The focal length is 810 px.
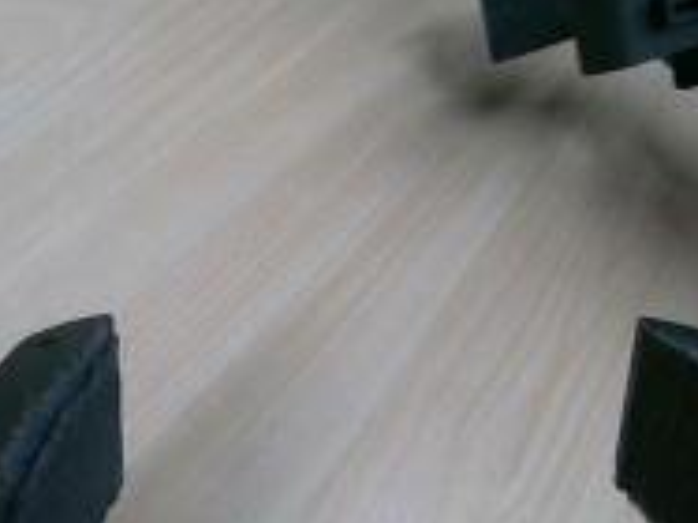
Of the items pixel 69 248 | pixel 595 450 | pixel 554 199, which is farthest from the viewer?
pixel 554 199

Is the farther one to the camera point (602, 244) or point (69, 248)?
point (602, 244)

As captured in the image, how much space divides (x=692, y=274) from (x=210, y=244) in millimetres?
188

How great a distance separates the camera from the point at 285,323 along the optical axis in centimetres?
19.6

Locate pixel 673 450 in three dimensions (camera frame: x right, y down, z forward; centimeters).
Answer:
(3.6, 2.1, 9.1)

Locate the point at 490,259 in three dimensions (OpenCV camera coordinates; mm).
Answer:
(42, 0, 248)

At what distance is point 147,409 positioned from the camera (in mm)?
165

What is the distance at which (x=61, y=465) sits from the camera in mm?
78

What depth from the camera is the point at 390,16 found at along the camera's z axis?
29.6 cm

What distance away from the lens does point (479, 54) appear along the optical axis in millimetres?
313

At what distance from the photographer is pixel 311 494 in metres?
0.173

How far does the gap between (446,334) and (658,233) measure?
12.5 cm

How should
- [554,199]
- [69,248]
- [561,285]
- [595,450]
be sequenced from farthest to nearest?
[554,199] > [561,285] > [595,450] > [69,248]

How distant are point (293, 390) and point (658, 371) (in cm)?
10.5

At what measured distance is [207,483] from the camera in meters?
0.162

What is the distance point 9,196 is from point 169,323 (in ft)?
0.149

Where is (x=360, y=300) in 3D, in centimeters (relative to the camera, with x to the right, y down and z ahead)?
(0.3, 1.0, 21.2)

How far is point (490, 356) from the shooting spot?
0.224 m

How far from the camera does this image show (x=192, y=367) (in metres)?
0.176

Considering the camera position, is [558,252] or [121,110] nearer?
[121,110]

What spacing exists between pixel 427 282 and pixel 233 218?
58 mm

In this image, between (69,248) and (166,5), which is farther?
(166,5)

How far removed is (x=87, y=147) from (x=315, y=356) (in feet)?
0.246
